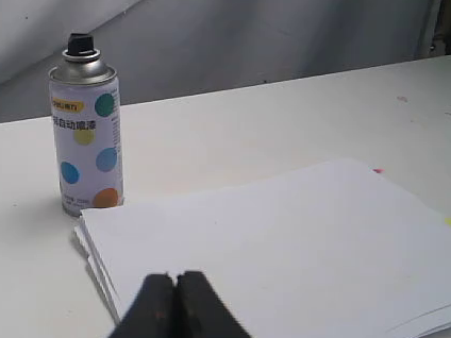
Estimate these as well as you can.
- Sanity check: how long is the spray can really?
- 0.154 meters
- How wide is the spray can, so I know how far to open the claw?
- 0.057 meters
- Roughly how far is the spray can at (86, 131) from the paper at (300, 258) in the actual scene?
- 0.207 meters
